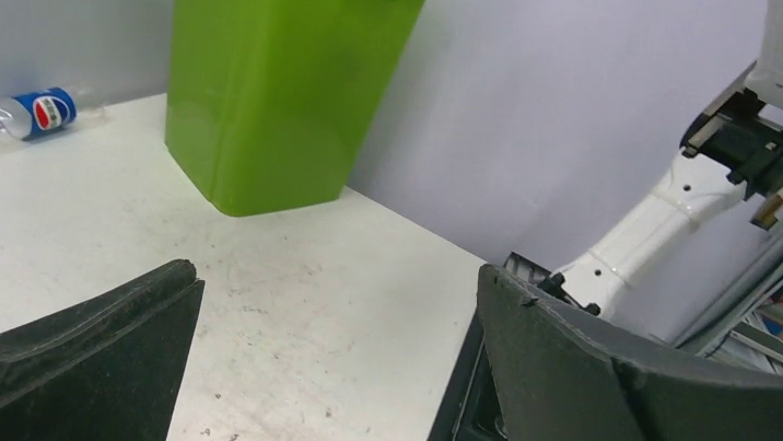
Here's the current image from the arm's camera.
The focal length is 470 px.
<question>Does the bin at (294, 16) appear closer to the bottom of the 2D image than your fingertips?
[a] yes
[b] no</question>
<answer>[b]</answer>
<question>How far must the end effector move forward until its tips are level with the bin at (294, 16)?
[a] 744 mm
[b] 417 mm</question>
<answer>[b]</answer>
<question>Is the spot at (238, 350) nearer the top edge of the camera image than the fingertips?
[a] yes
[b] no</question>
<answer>[b]</answer>
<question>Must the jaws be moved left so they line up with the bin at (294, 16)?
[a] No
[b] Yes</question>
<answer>[b]</answer>
